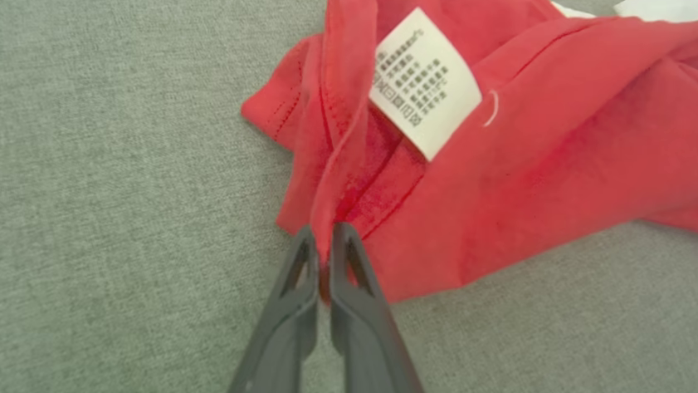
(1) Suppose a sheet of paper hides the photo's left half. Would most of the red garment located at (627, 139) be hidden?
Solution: no
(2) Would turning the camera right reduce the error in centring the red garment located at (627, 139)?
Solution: yes
